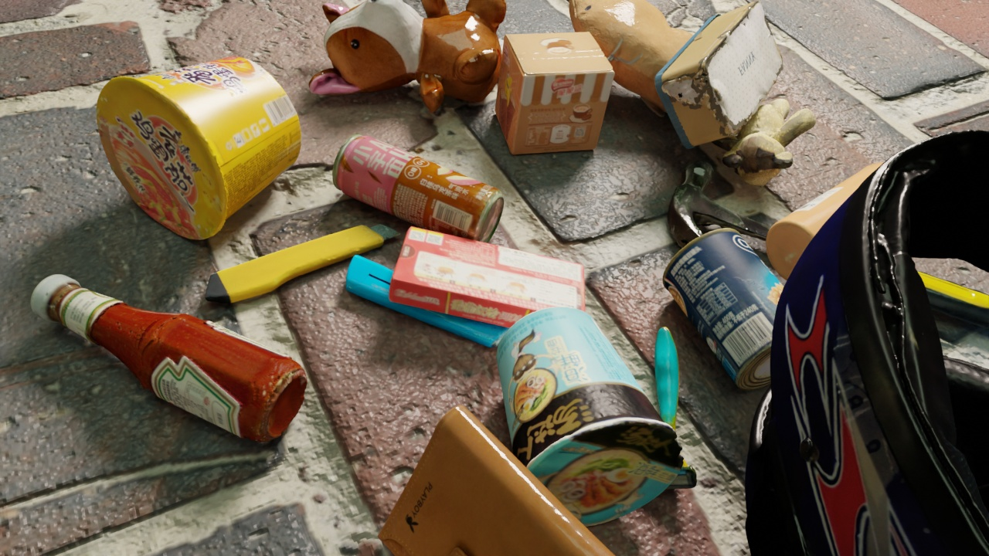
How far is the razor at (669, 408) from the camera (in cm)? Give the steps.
Edges: (661, 327), (684, 488)
Physical size across the line of sight ≈ 12.0 cm
Size in pixels = sqrt((684 - 661)^2 + (488 - 327)^2) = 163 px
Focal length ≈ 710 px
Distance from the camera = focal length * physical size / size in pixels = 710 * 12.0 / 163 = 52.3 cm
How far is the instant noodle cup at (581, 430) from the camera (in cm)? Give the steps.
Edges: (584, 311), (584, 525)
Physical size across the line of sight ≈ 14.3 cm
Size in pixels = 525 - 311 = 214 px
Distance from the camera = focal length * physical size / size in pixels = 710 * 14.3 / 214 = 47.4 cm
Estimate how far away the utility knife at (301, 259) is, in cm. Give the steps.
Edges: (204, 295), (396, 231)
Physical size across the line of sight ≈ 16.8 cm
Size in pixels = sqrt((396 - 204)^2 + (295 - 231)^2) = 202 px
Distance from the camera = focal length * physical size / size in pixels = 710 * 16.8 / 202 = 59.0 cm
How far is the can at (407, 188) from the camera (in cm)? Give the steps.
Edges: (335, 157), (498, 224)
Physical size across the line of sight ≈ 15.6 cm
Size in pixels = sqrt((498 - 335)^2 + (224 - 157)^2) = 176 px
Distance from the camera = focal length * physical size / size in pixels = 710 * 15.6 / 176 = 62.9 cm
